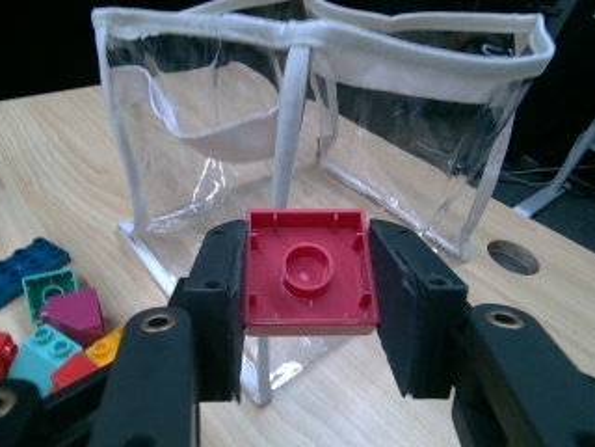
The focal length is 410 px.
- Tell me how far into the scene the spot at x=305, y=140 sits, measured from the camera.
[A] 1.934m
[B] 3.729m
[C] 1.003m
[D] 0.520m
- D
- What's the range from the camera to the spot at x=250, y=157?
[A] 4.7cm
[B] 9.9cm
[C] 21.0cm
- C
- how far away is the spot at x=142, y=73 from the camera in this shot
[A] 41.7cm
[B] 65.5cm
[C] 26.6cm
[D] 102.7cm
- C
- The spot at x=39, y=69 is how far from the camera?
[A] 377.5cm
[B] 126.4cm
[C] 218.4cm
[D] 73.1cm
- B
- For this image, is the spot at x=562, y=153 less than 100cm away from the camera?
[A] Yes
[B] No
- B
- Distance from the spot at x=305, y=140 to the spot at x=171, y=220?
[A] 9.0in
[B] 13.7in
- A
